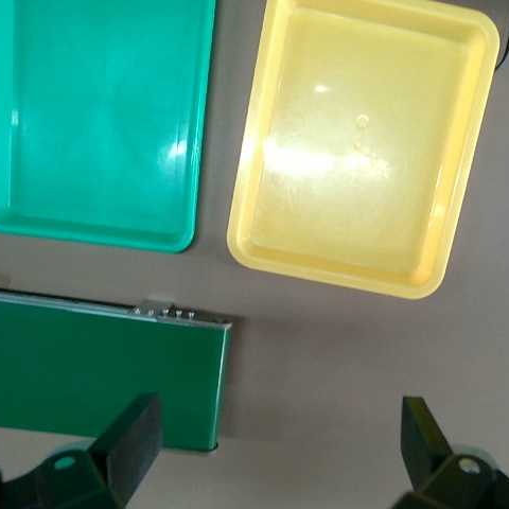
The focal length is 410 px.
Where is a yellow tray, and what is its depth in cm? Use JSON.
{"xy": [453, 213], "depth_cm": 48.4}
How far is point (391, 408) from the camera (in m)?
0.548
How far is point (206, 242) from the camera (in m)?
0.512
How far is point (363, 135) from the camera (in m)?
0.494
